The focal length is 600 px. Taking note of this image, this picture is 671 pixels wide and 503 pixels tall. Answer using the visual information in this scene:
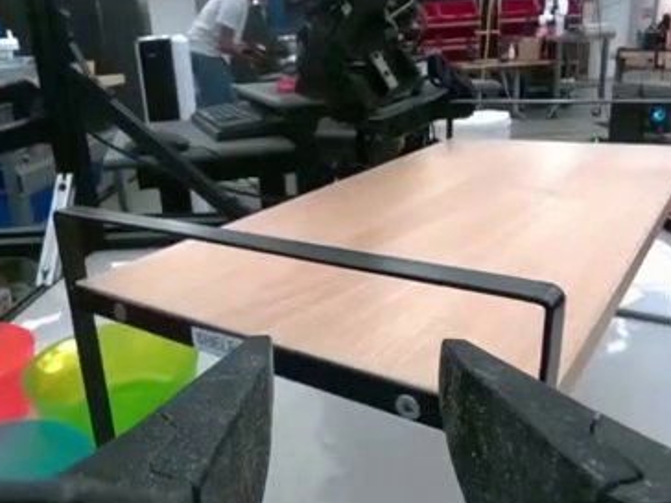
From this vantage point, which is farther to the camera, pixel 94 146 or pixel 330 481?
pixel 94 146

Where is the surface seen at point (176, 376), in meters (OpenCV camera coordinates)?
(-0.114, 0.090, 0.421)

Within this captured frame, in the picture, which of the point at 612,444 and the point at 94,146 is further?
the point at 94,146

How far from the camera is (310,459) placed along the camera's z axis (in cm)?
38.5

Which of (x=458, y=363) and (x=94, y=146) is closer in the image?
(x=458, y=363)

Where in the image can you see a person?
(231, 19)

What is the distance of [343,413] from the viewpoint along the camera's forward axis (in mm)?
430

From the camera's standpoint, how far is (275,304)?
0.243 m

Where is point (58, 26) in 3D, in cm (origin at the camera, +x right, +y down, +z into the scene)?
(-31.7, -25.7, 66.4)

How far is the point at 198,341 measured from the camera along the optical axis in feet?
0.770

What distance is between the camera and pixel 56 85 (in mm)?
682

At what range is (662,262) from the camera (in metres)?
0.665

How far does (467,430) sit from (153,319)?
176 mm

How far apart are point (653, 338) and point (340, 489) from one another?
1.032 feet

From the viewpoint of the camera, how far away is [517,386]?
0.086 m

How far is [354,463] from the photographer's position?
38.0cm

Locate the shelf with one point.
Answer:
(445,242)

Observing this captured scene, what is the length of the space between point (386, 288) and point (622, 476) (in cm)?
18.9
